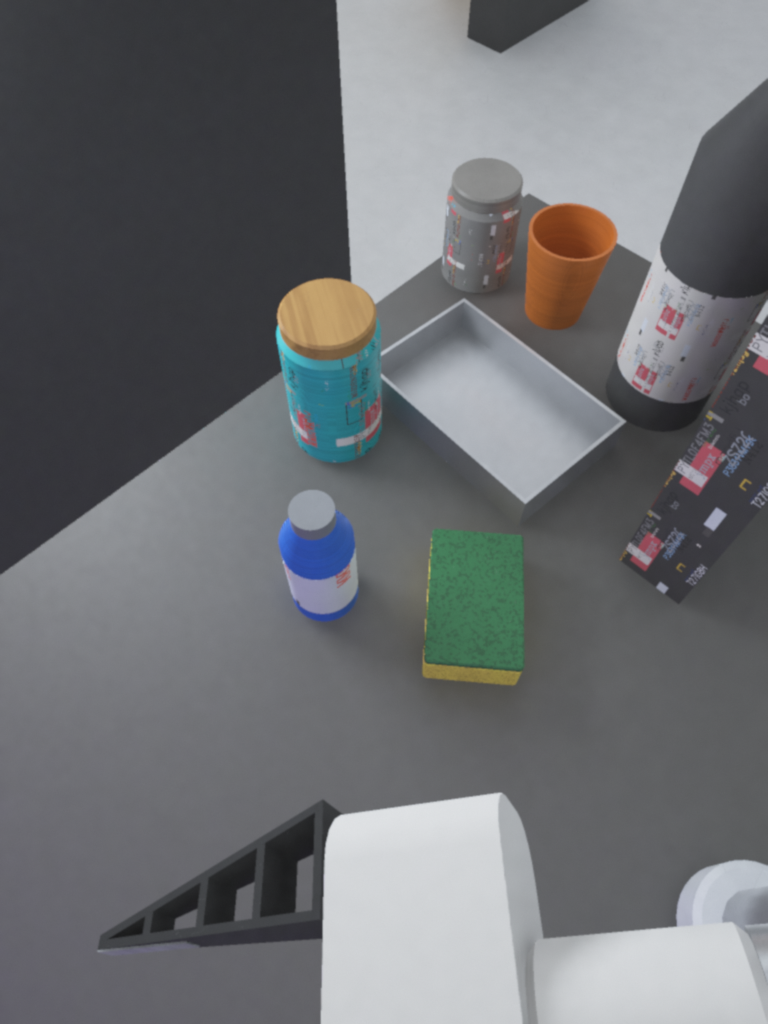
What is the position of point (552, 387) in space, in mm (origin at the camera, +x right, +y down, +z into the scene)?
(151, -112, 651)

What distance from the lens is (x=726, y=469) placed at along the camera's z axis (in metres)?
0.44

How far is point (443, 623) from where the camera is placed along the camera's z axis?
51.3cm

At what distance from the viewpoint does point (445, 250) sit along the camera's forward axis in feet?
2.34

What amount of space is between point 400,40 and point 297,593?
2.38 meters

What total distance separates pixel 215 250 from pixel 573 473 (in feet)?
1.99

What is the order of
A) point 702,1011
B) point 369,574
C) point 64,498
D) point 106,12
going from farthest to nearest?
point 64,498 > point 106,12 > point 369,574 > point 702,1011

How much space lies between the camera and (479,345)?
0.69 metres

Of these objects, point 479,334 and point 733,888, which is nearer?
point 733,888

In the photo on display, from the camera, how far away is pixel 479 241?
26.50 inches

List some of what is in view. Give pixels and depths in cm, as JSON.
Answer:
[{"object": "sponge", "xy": [475, 607], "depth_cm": 51.9}]

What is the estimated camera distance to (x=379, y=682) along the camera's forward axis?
1.735 ft

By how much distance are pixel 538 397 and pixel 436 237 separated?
1.31 m

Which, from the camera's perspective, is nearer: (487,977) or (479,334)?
(487,977)

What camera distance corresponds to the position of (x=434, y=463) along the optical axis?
62.8 cm

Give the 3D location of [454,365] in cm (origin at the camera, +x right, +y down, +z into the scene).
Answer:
(6.6, -13.7, 68.1)

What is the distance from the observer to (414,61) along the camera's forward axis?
2.25 metres

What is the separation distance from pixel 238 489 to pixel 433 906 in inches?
17.66
